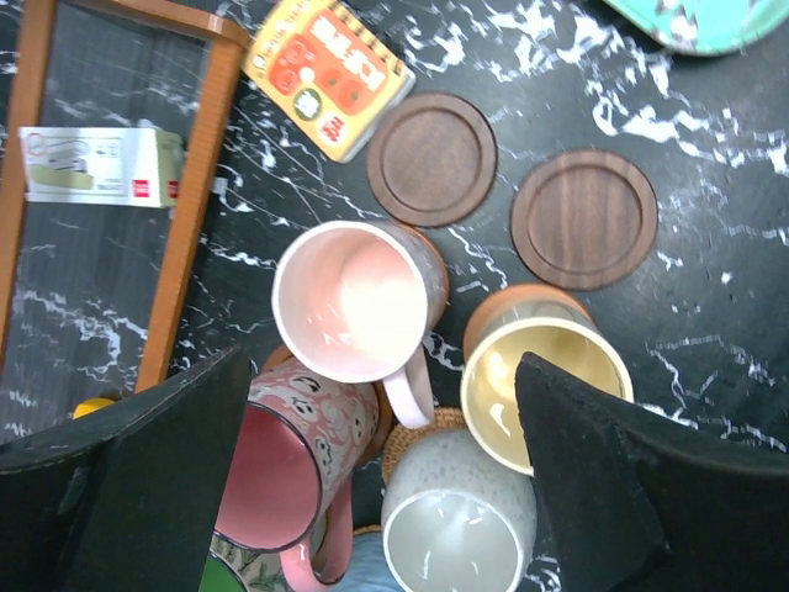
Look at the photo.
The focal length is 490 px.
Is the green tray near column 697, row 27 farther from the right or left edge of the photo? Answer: left
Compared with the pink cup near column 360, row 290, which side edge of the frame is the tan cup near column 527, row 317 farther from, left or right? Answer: left
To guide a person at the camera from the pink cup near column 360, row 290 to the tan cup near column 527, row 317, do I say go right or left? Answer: right
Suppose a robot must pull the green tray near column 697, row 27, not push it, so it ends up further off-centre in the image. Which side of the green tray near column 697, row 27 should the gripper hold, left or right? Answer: right
